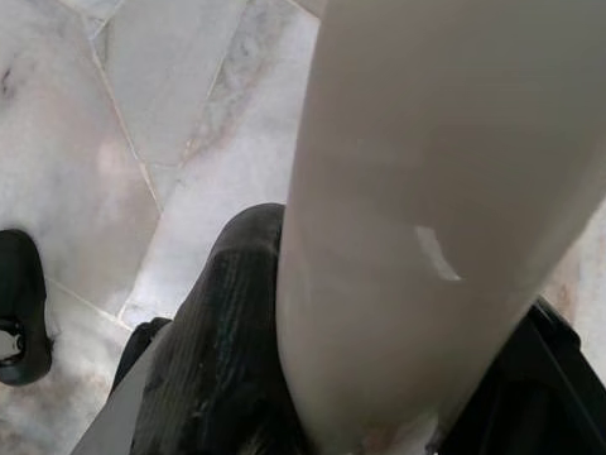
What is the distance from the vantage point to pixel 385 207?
0.270 feet

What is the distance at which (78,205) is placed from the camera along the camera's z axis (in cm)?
65.2

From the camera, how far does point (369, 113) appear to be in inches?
3.22

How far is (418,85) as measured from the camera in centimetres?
7.8

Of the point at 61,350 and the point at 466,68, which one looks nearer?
the point at 466,68

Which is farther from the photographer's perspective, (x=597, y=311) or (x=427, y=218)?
(x=597, y=311)

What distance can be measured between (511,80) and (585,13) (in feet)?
0.045

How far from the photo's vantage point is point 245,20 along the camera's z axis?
63.5cm

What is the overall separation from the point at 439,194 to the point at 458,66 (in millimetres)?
19

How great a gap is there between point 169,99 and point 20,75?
0.196 m

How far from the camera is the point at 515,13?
2.92 inches

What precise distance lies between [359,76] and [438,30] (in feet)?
0.045

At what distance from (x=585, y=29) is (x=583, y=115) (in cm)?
1.2

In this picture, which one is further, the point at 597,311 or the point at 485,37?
the point at 597,311

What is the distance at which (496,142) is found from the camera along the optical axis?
0.252 ft

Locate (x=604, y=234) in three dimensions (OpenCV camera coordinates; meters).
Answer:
(0.399, 0.008, 0.703)

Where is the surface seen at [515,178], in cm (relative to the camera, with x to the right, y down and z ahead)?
(3.2, -0.7, 7.9)

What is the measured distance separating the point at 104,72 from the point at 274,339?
649 mm

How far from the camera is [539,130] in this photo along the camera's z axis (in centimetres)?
7.7

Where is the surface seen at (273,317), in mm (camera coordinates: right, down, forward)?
(-5, 13, 77)

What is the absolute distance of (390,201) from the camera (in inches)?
3.22
